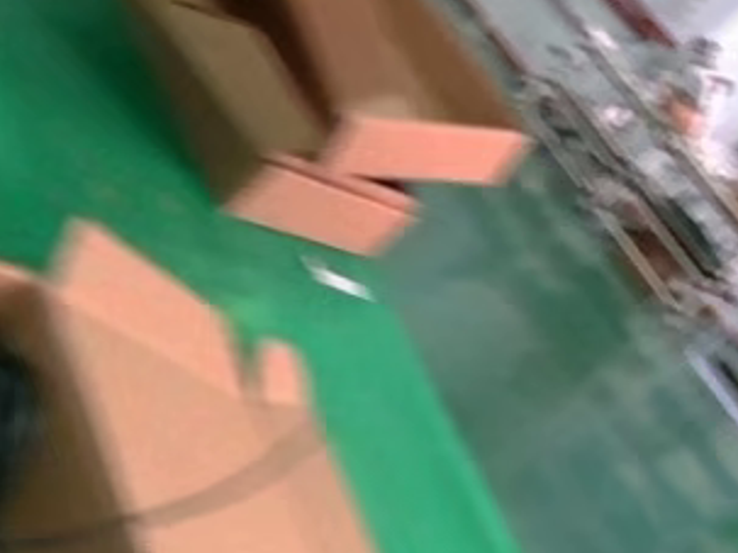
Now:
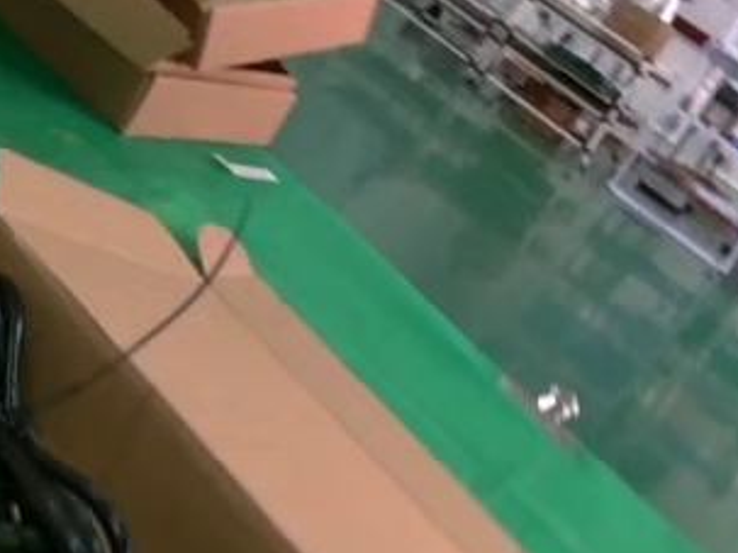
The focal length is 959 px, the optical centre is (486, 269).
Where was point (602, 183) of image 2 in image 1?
[681, 348]
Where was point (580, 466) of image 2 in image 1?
out of view
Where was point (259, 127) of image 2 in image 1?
[360, 236]
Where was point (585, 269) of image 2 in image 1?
[641, 427]
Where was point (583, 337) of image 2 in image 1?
[619, 501]
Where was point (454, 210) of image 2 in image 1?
[530, 334]
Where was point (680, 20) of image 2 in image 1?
out of view
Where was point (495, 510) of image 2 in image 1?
out of view
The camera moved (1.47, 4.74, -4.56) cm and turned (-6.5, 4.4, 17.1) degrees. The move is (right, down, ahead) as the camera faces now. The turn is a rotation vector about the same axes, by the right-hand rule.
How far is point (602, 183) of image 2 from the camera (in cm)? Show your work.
Same point in image 1: (681, 348)
Lens distortion: small
Corrected for the turn = (681, 348) rotated by (6.5, -4.4, -17.1) degrees = (605, 191)
Parallax in y = 191 − 183 = 8 px, too small to triangulate
Estimated depth ≈ 561.9 cm
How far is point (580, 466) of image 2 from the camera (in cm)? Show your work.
Same point in image 1: out of view, so can't triangulate
Estimated depth ≈ 65.1 cm
